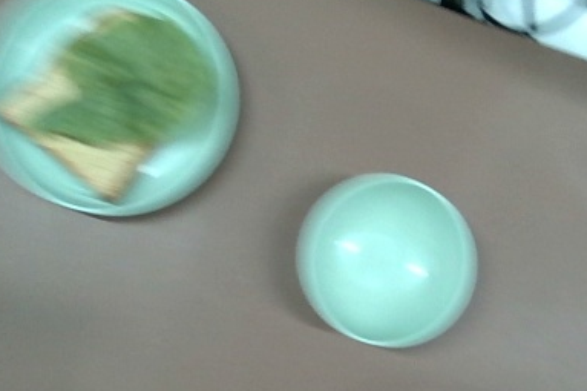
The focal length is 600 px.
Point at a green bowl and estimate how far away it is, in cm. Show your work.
Pixel: (386, 252)
Endpoints: (386, 174), (386, 345)
Apparent size = 345 - 174 = 171 px
Physical size ~ 13.8 cm
Distance from the camera = focal length * physical size / apparent size = 600 * 13.8 / 171 = 48.4 cm
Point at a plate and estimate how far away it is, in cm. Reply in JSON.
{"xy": [57, 6], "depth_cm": 49.1}
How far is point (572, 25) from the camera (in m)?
0.542
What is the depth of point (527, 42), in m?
0.541
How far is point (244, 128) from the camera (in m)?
0.514
